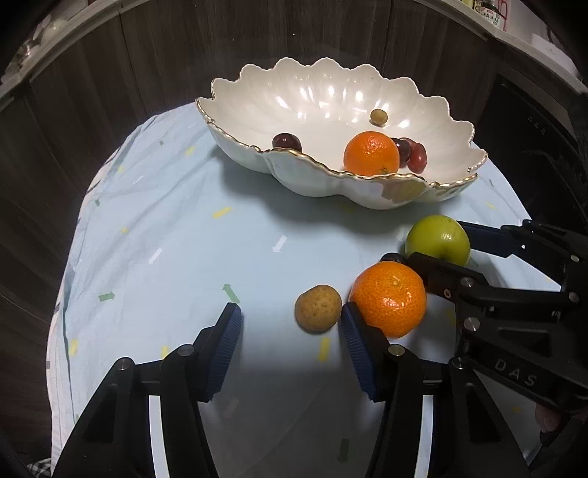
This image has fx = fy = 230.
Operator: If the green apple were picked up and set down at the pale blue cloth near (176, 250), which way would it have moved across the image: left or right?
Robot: Left
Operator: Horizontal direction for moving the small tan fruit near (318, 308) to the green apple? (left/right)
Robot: Right
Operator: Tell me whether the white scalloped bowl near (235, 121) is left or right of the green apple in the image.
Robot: Left
